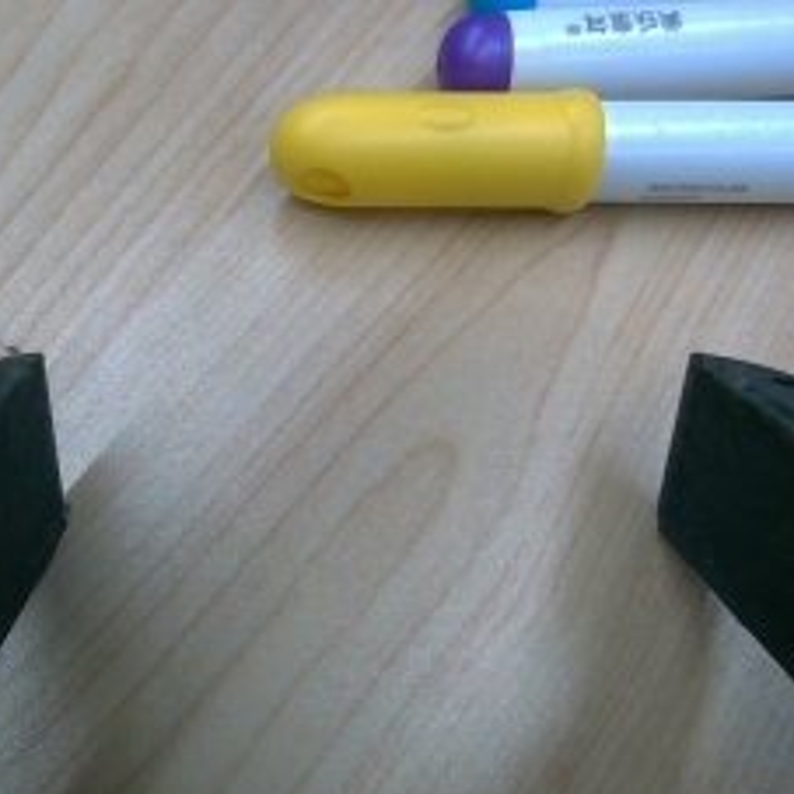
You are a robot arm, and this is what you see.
Input: A vertical line sweeps across the photo from left to right. Which does it reach last, the purple marker near (690,47) or the yellow marker near (372,148)?
Output: the purple marker
Input: If the purple marker near (690,47) were mistakenly moved to exactly where the yellow marker near (372,148) is, would it shift to the right or left?
Output: left
